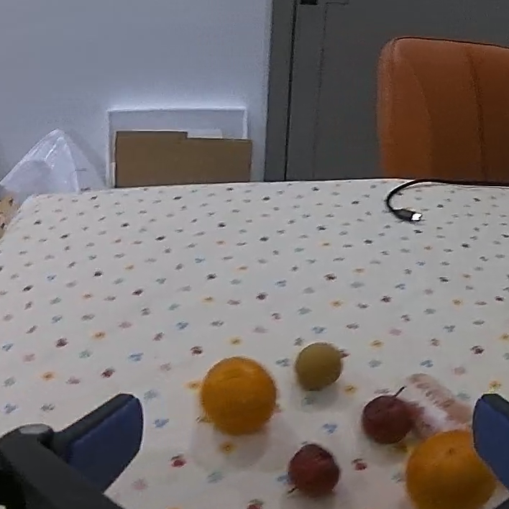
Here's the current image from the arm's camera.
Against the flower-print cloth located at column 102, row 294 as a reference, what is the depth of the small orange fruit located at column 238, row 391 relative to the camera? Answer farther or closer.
closer
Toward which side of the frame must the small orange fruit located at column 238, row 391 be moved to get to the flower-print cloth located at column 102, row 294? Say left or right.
left
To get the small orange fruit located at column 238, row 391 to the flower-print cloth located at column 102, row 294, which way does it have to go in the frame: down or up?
up
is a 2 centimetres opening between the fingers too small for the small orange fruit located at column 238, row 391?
yes
